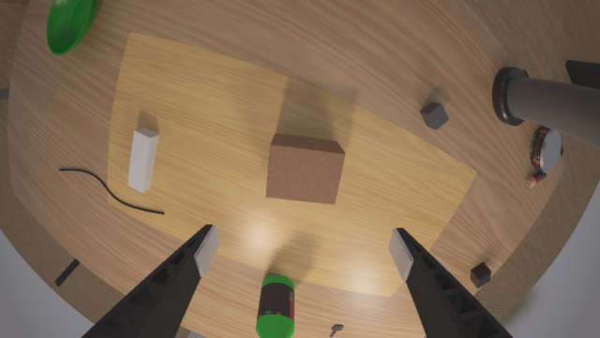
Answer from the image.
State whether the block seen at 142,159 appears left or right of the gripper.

Left, I think.

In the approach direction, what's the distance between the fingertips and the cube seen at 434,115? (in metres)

Something like 0.14 m.

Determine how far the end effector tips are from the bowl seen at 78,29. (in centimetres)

It's 43 cm.

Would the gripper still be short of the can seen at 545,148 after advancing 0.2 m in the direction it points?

No

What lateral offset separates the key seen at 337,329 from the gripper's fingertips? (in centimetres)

7 cm to the right, approximately.

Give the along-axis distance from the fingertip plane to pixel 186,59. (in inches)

6 in from the fingertips.

